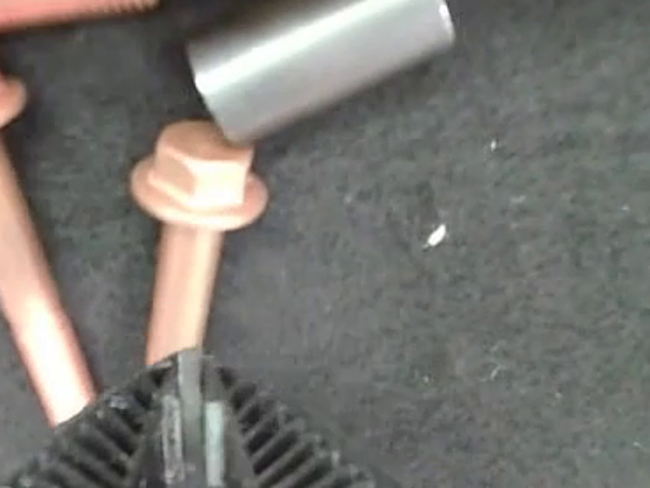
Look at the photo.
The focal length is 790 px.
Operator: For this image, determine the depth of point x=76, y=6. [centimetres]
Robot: 10.9 cm
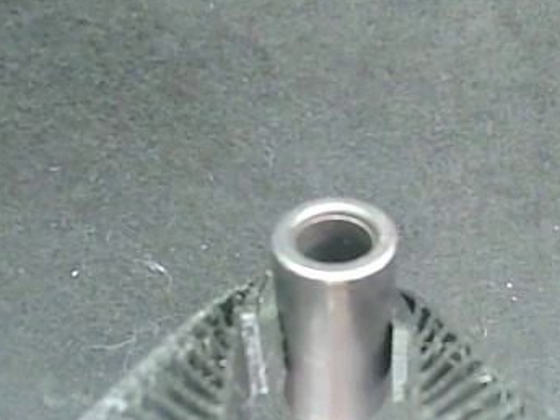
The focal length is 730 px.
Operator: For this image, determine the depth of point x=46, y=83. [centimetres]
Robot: 19.5 cm
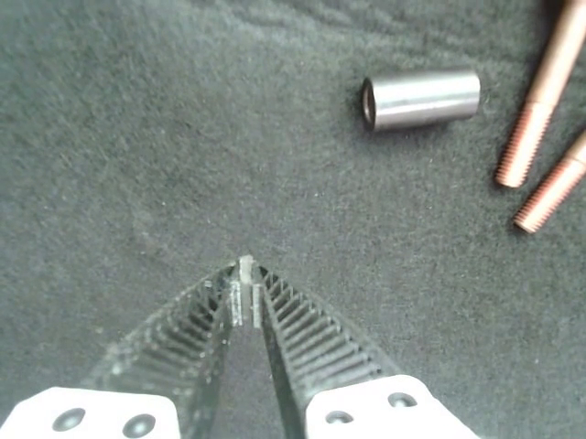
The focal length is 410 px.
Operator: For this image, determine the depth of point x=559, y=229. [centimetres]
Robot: 15.8 cm
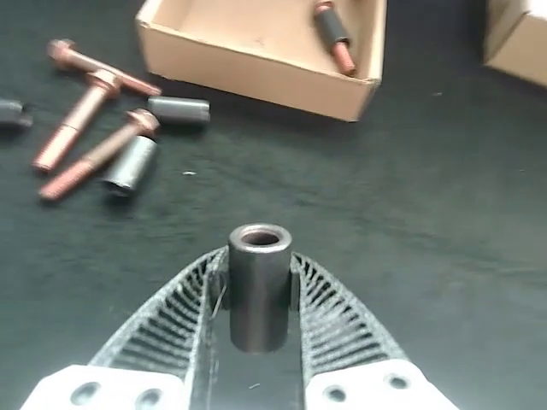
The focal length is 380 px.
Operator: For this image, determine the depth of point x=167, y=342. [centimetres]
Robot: 9.0 cm
